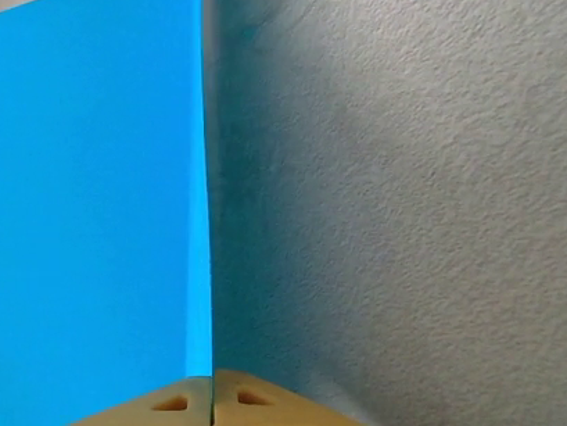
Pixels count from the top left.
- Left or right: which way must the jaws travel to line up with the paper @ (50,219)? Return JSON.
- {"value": "left"}
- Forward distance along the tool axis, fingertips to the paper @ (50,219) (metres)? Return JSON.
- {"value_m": 0.033}
